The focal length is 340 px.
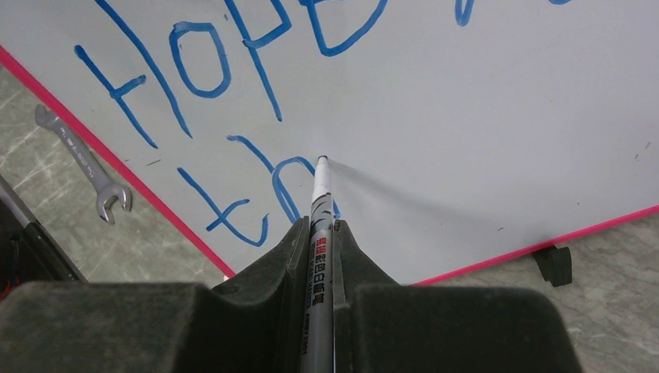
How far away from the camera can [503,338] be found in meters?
0.031

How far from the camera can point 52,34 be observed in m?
0.137

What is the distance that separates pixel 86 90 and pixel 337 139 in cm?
11.7

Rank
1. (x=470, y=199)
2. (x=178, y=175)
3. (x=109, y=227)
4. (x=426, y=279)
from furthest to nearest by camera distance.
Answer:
(x=109, y=227) > (x=426, y=279) > (x=470, y=199) > (x=178, y=175)

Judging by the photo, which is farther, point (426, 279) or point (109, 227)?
point (109, 227)

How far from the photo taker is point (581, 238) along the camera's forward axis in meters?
0.254

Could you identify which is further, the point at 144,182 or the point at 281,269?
the point at 144,182

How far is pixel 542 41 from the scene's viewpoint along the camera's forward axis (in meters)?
0.153

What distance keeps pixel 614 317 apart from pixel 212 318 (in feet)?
0.998

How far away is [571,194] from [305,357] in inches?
8.29

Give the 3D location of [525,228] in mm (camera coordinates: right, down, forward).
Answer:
(135, 29, 230)

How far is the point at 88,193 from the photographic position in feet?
1.340

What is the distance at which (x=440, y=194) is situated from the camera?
20.6cm

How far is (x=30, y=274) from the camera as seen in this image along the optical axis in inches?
15.66

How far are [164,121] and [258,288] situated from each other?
12.3cm

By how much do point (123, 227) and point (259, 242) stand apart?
0.247 metres

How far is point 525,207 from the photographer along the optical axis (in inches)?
8.54

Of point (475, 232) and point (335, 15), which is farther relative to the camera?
point (475, 232)

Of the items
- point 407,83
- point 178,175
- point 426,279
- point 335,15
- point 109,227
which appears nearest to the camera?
point 335,15

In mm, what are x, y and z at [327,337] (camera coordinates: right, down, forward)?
(0, 39, 87)

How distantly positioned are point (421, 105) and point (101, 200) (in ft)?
1.259

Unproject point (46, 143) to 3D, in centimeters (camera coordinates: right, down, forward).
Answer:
(-37.2, -5.7, 44.8)

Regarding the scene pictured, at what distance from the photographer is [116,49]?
142 millimetres
